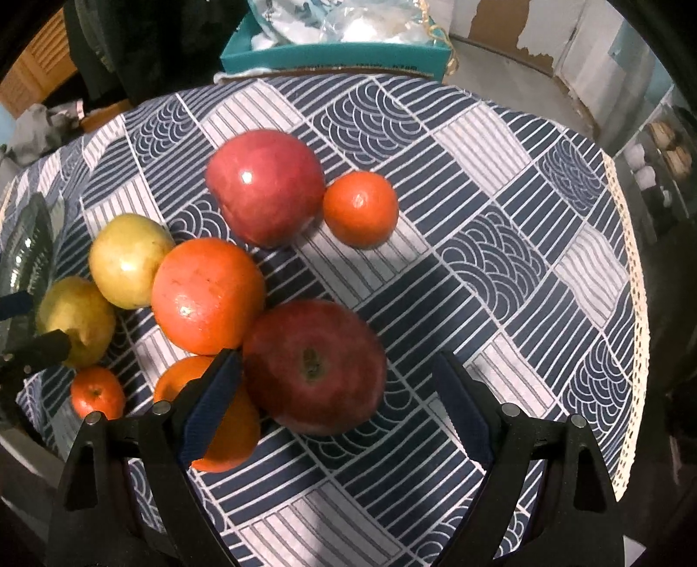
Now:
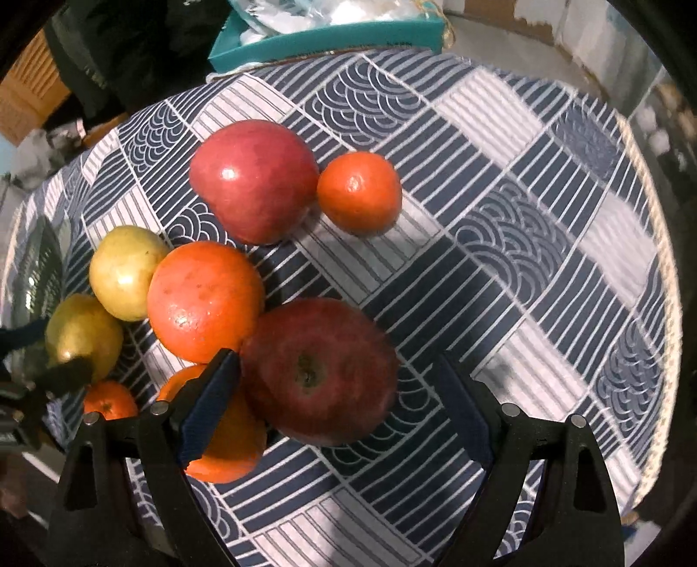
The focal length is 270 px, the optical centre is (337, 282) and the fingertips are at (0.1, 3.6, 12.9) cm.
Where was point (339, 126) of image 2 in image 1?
[343, 144]
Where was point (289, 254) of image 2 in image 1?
[288, 258]
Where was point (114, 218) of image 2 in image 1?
[114, 205]
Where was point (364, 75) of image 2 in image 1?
[372, 98]
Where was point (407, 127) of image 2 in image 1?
[407, 151]
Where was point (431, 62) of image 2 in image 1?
[435, 91]
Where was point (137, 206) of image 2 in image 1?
[139, 196]
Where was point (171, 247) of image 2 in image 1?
[173, 240]
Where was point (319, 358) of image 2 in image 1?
[322, 353]
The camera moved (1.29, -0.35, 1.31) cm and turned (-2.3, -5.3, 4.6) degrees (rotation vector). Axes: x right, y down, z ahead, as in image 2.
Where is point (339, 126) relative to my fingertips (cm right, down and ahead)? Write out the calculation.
In image 1: (343, 144)
Lens distortion: large, but it mostly cancels out here
With the camera's turn undone = (343, 144) rotated by (2.3, 5.3, -4.6) degrees = (357, 128)
Parallax in x = 357 − 339 = 18 px
Pixels from centre = 357 − 337 = 20 px
Depth = (focal length × move right − pixels from centre × move ahead) / parallax = (270 × 1.29 − 20 × 1.31) / 18 = (348.3 − 26.2) / 18 = 322.1 / 18 = 17.9 cm
Right of the camera ≈ 0.2 cm
Down from the camera ≈ -11.7 cm
Offset = (right, down, depth) − fingertips = (0.2, -11.7, 17.9) − (0.1, 3.6, 12.9) = (0.1, -15.3, 5.0) cm
Would closing now pinch that exact spot? no
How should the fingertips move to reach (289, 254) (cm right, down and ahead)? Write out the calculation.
In image 1: (288, 258)
Lens distortion: small
With the camera's turn undone = (288, 258) rotated by (2.3, 5.3, -4.6) degrees = (311, 250)
Parallax in x = 311 − 289 = 22 px
Pixels from centre = 311 − 337 = -26 px
Depth = (focal length × move right − pixels from centre × move ahead) / parallax = (270 × 1.29 − (-26) × 1.31) / 22 = (348.3 − (-34.06)) / 22 = 382.36 / 22 = 17.4 cm
Right of the camera = (x − centre x) × depth / focal length = (289 − 337) × 17.4 / 270 = -3.1 cm
Down from the camera = (y − centre y) × depth / focal length = (254 − 282) × 17.4 / 270 = -1.8 cm
Offset = (right, down, depth) − fingertips = (-3.1, -1.8, 17.4) − (0.1, 3.6, 12.9) = (-3.2, -5.4, 4.5) cm
Would closing now pinch that exact spot? no
